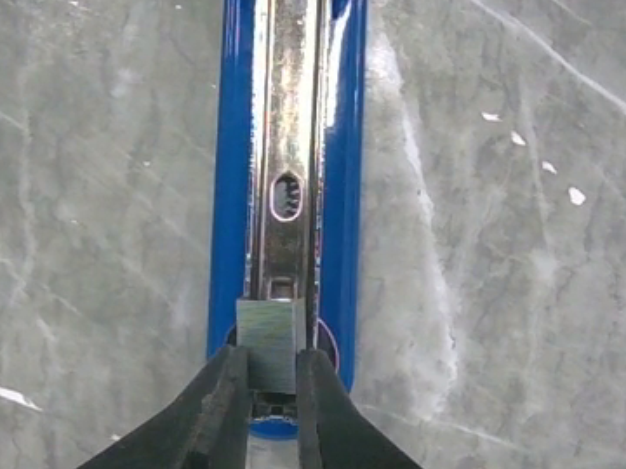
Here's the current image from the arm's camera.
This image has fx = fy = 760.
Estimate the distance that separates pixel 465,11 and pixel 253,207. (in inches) The straight-line distance between pixel 465,11 and pixel 253,207 is 3.0 inches.
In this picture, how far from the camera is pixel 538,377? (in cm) In this image, the depth of pixel 538,377 is roughly 19.3 centimeters.
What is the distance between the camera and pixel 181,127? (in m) Pixel 181,127 appears at a camera distance of 0.188 meters.
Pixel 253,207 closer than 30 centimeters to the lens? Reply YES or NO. YES
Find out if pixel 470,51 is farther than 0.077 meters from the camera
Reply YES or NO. YES
